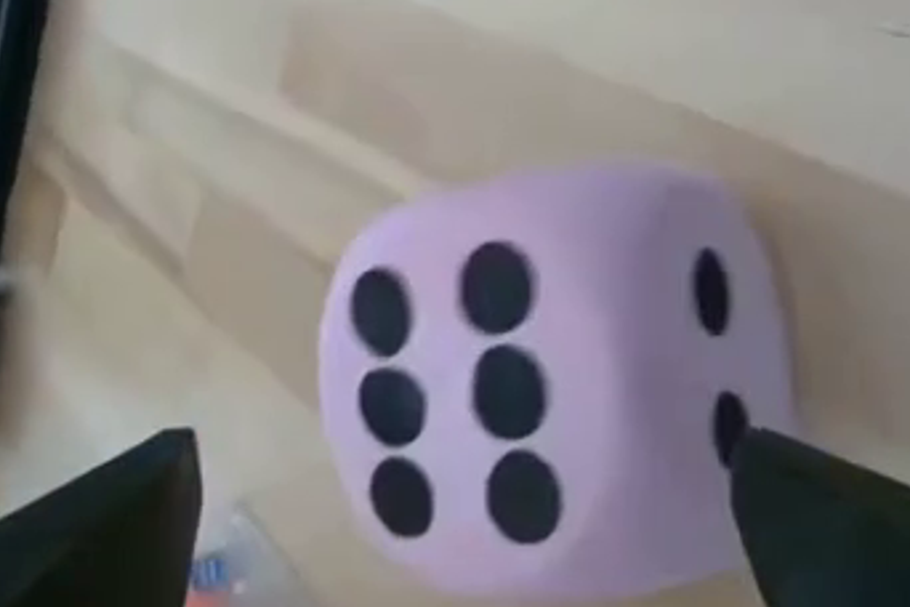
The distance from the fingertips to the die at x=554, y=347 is 48 mm.
